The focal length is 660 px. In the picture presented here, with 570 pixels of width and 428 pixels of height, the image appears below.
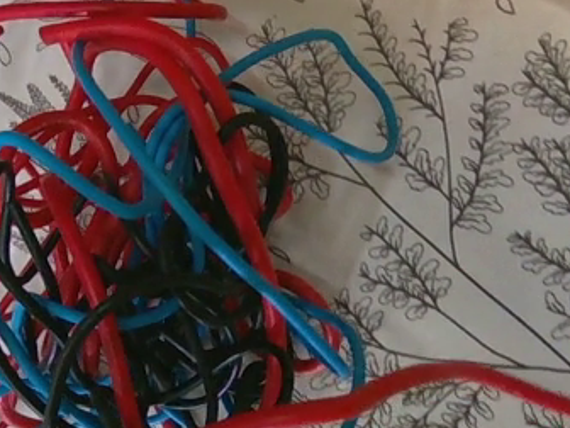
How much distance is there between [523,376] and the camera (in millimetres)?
122

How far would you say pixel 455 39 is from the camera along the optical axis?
0.125m

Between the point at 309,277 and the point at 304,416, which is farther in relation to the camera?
the point at 309,277

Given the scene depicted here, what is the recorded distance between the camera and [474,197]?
12.4 centimetres

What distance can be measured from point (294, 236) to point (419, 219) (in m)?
0.023

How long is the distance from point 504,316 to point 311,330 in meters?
0.038

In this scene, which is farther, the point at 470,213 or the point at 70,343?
the point at 470,213

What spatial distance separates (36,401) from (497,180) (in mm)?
89

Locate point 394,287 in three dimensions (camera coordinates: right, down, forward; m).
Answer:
(0.020, 0.014, 0.126)

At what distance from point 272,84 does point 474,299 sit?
5.5cm

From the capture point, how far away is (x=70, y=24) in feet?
0.350

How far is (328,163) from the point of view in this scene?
128mm

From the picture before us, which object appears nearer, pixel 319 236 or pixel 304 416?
pixel 304 416

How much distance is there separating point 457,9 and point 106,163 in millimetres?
69

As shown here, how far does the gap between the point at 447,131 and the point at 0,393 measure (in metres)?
0.105

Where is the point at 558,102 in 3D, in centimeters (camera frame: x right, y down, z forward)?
(4.7, -1.9, 12.2)

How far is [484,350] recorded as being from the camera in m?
0.123

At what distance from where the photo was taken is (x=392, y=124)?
0.126 meters

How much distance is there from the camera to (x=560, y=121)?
12.2 cm

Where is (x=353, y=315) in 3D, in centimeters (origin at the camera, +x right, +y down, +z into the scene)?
(1.3, 1.9, 12.7)

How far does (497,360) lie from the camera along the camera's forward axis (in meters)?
0.123
